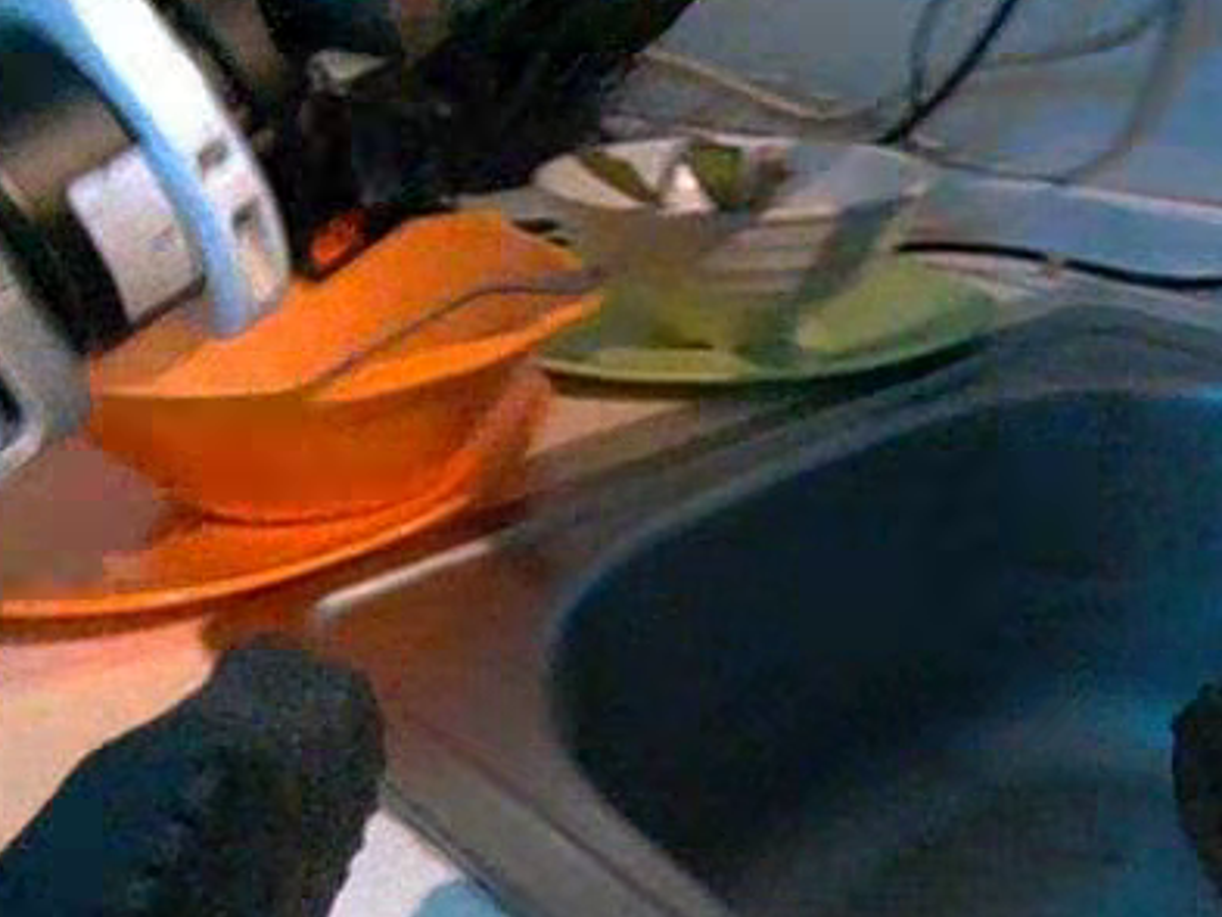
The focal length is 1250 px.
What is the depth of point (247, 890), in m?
0.077
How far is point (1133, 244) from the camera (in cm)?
58.5
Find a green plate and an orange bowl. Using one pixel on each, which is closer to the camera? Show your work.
Green plate: at (903, 312), depth ≈ 50.9 cm
Orange bowl: at (240, 427), depth ≈ 31.3 cm
Depths: 31.3 < 50.9
Answer: orange bowl
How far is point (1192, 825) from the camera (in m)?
0.101
